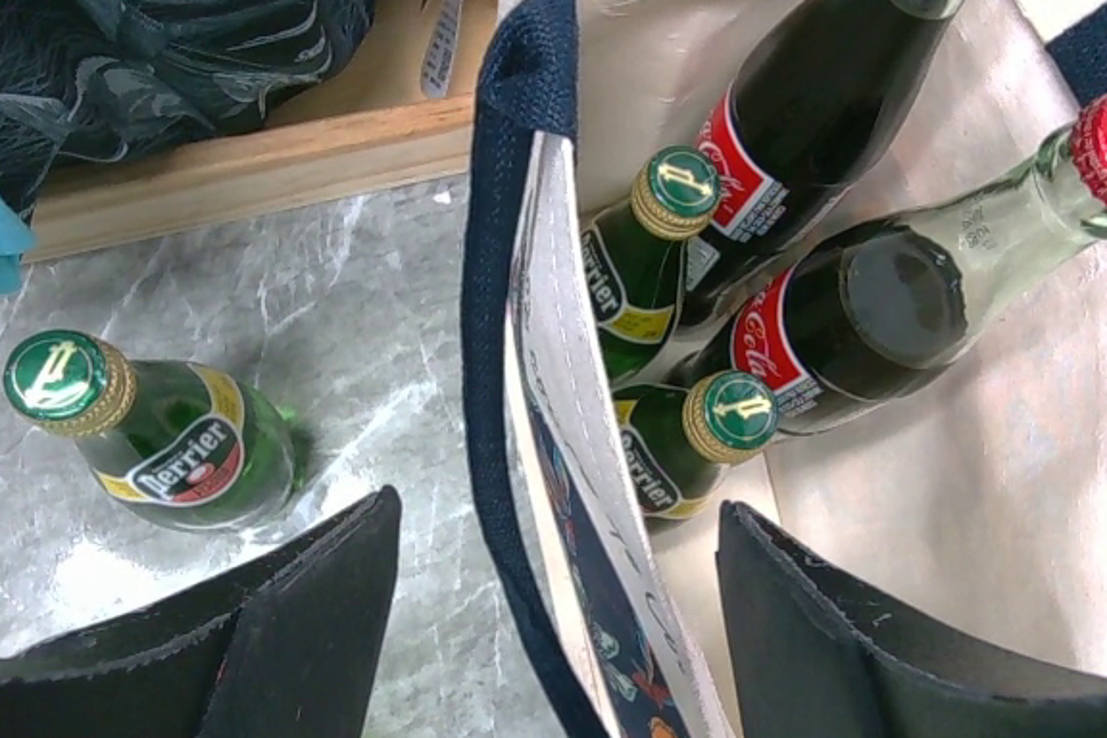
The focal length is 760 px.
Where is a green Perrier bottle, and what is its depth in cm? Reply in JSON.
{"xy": [635, 248], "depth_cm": 26.9}
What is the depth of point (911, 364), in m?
0.231
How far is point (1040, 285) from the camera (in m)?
0.253
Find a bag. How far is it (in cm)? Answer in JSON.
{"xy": [967, 498], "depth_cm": 29.3}
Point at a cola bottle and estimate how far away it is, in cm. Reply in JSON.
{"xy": [810, 114], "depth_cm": 24.6}
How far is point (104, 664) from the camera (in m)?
0.067
